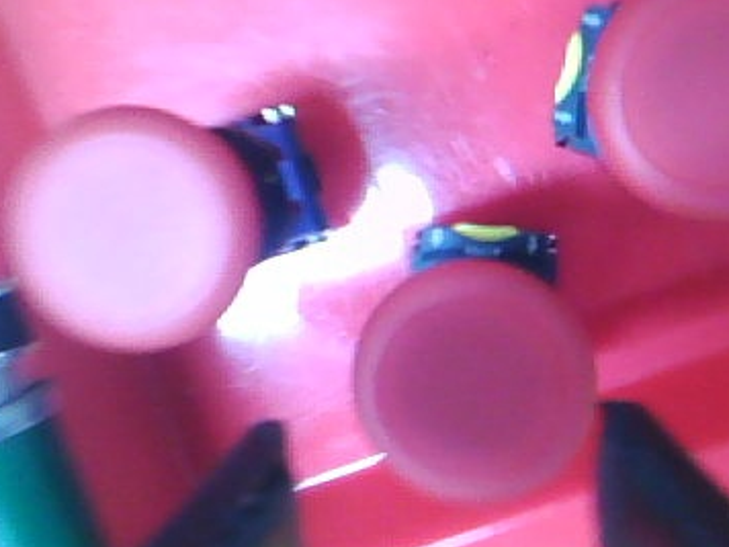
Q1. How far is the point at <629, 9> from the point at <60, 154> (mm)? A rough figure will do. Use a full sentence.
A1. Measured point to point, the point at <629, 9> and the point at <60, 154> are 89 millimeters apart.

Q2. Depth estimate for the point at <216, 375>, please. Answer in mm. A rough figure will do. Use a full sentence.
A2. From where the picture was taken, the point at <216, 375> is about 241 millimeters away.

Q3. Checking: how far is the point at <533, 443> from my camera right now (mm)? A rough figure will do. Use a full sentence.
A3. The camera sees the point at <533, 443> at a depth of 156 millimeters.

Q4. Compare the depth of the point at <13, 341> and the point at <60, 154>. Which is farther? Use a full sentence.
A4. Measured from the camera, the farther of the point at <13, 341> and the point at <60, 154> is the point at <13, 341>.

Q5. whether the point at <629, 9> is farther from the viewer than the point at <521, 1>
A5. No.

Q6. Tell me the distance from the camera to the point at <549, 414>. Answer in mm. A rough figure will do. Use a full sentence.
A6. Judging by eye, the point at <549, 414> is 155 millimeters from the camera.

